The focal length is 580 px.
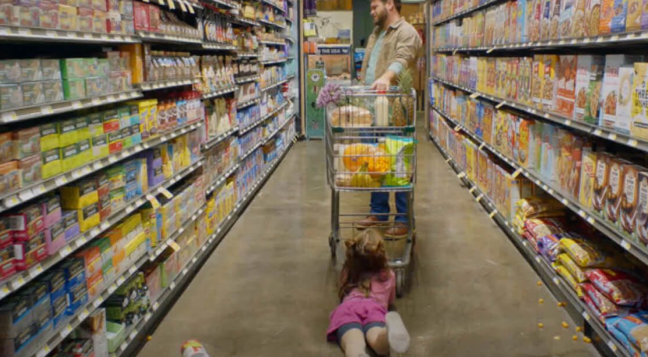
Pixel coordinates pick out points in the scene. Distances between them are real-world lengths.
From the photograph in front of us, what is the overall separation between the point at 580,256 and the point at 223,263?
2.64 m

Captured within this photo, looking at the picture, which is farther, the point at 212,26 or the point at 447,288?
the point at 212,26

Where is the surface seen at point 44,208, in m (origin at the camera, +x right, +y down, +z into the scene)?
(-1.19, 0.12, 2.54)

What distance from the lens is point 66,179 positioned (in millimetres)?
2645

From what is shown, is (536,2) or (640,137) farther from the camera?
(536,2)

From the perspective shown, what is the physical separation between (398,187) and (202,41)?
2.02 m

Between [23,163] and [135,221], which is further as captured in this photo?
[135,221]

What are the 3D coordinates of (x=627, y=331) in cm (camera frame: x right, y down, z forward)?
(150, 76, 284)

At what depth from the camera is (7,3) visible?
87.4 inches

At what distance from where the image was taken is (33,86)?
7.97 feet

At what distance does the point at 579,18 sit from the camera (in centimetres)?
344

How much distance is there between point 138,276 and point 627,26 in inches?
118

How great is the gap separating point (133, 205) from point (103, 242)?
0.35 meters

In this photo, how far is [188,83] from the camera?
14.0ft

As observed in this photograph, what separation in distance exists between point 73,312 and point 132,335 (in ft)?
1.90

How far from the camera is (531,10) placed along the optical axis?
14.6 feet

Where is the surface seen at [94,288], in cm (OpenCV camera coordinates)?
(-113, 54, 294)

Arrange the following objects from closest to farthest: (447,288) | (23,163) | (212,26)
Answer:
(23,163)
(447,288)
(212,26)

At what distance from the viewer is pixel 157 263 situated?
378 centimetres

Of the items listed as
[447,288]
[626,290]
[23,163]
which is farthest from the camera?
[447,288]

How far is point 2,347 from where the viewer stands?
233cm

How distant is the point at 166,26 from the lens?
3883 mm

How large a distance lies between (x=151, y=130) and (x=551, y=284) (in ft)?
9.20
